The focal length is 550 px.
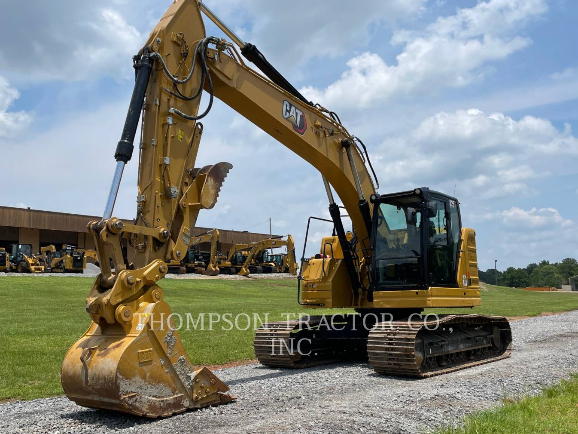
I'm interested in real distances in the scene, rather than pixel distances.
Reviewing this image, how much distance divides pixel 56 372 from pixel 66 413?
4378 mm

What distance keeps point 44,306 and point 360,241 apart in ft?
62.7

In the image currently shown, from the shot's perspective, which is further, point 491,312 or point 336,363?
point 491,312

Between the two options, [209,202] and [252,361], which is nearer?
[209,202]

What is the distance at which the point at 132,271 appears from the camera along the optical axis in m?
6.52

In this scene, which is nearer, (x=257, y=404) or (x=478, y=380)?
(x=257, y=404)

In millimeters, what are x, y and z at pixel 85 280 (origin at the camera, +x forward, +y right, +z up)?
(38845, -14311, -4442)

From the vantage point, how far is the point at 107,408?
622 cm

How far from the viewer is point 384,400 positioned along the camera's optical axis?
7.17 m

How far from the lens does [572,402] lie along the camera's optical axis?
7079mm

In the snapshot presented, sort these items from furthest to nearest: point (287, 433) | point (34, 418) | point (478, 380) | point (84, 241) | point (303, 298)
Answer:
point (84, 241) > point (303, 298) > point (478, 380) > point (34, 418) > point (287, 433)

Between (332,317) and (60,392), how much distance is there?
558 cm

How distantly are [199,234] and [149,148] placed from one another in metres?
56.5

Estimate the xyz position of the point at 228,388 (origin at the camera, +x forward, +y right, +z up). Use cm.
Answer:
(718, -79, -222)

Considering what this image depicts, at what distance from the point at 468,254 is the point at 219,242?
59.3 metres

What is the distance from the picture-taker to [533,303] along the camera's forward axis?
36351 mm

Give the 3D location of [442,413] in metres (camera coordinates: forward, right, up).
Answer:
(6.54, 1.80, -2.30)

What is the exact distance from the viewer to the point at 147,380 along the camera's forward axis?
6258mm

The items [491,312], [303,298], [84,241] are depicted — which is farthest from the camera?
[84,241]

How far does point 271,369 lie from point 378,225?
3492 mm

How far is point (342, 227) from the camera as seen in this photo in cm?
1141

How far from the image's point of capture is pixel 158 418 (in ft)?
20.8

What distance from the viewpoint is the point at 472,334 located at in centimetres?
1137
